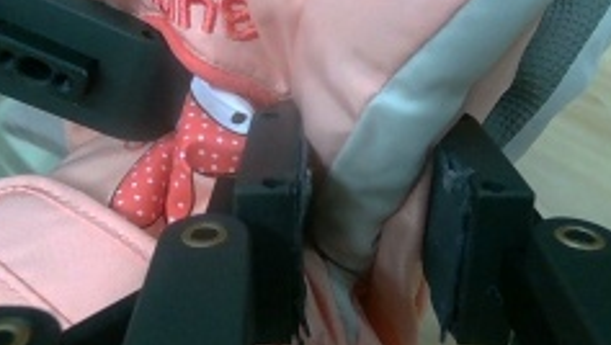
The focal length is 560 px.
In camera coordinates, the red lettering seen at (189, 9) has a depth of 9 cm.
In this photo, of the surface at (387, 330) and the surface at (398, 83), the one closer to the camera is the surface at (398, 83).
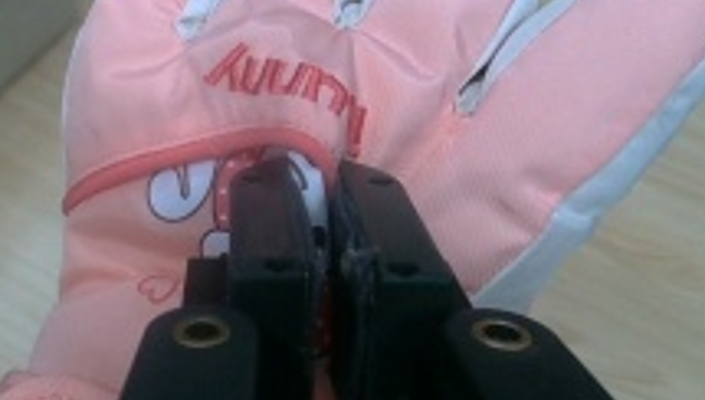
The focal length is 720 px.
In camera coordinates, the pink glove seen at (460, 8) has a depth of 14 cm.
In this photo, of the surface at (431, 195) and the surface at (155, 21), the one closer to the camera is the surface at (431, 195).
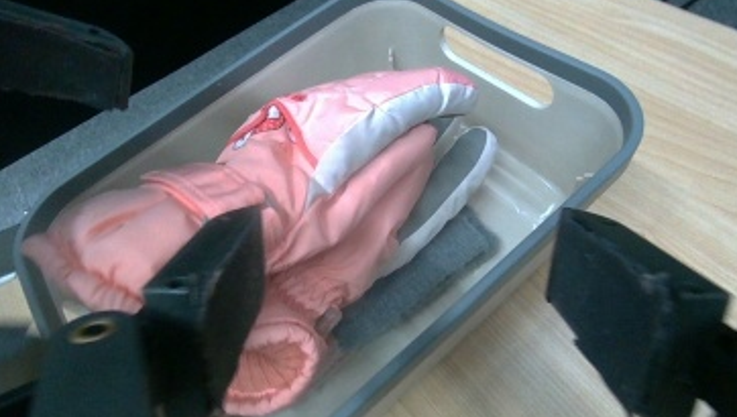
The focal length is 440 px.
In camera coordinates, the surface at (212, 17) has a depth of 117 cm.
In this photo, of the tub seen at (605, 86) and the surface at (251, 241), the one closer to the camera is the surface at (251, 241).
